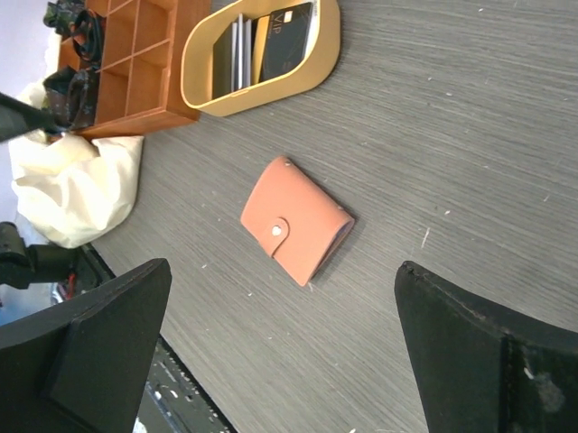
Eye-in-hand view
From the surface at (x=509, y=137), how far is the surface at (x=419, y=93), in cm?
7.8
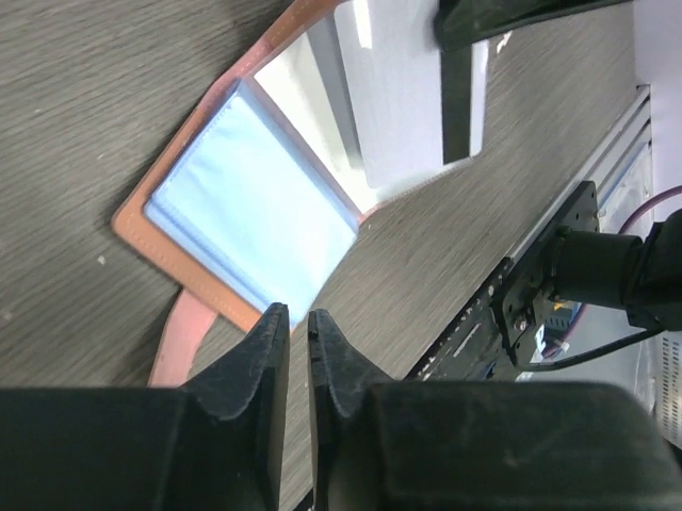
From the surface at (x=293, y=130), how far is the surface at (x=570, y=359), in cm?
31.5
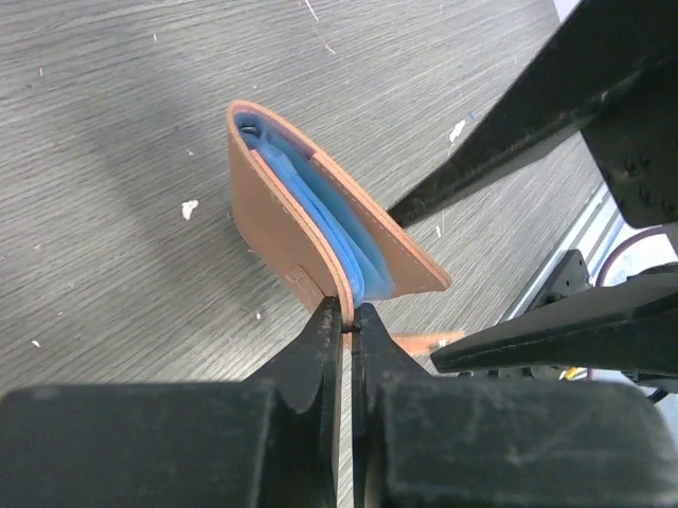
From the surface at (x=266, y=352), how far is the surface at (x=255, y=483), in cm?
20.7
